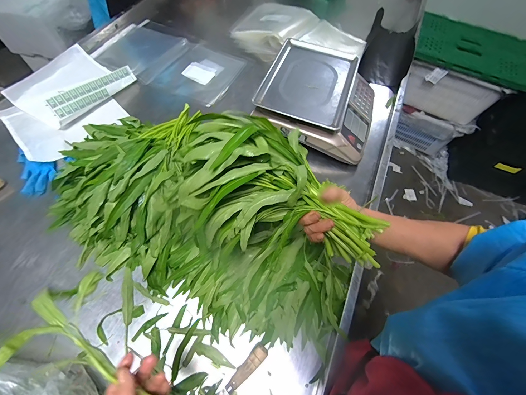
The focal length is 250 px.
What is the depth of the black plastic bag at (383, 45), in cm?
96.9
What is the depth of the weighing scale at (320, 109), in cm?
76.9
